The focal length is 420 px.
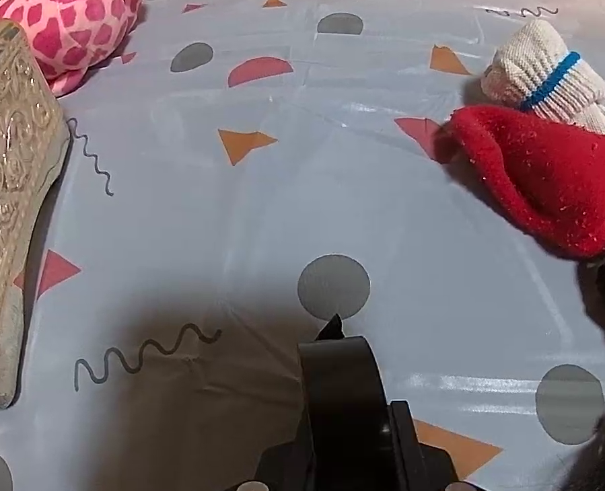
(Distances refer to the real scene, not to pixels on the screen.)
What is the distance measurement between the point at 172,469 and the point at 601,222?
183 millimetres

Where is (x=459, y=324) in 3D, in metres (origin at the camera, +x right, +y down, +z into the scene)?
(0.057, 0.028, 0.141)

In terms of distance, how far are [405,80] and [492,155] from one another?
8.2 centimetres

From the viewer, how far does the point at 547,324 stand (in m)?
0.136

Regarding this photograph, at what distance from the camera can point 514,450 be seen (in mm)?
113

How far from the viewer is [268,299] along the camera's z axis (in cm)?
15.5

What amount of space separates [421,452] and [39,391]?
0.154 metres

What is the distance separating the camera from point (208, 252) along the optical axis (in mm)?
169

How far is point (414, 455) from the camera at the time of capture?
0.273 feet

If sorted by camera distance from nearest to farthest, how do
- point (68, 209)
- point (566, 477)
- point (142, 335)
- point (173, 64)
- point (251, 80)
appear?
point (566, 477)
point (142, 335)
point (68, 209)
point (251, 80)
point (173, 64)

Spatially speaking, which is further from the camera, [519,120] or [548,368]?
[519,120]

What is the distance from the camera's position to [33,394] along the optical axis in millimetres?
143

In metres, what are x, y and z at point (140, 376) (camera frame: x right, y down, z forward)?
(-0.063, 0.047, 0.143)

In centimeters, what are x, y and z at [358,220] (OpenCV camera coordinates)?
(2.3, -1.0, 17.0)

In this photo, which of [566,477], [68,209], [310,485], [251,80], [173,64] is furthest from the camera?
[173,64]

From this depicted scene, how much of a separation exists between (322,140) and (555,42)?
0.408 feet

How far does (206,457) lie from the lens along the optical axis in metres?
0.125

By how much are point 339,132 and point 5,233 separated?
6.39 inches

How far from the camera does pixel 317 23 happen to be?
0.845 feet

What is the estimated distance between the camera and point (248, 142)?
201 millimetres

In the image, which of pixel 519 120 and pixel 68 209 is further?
pixel 68 209

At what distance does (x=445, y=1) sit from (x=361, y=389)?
11.29 inches
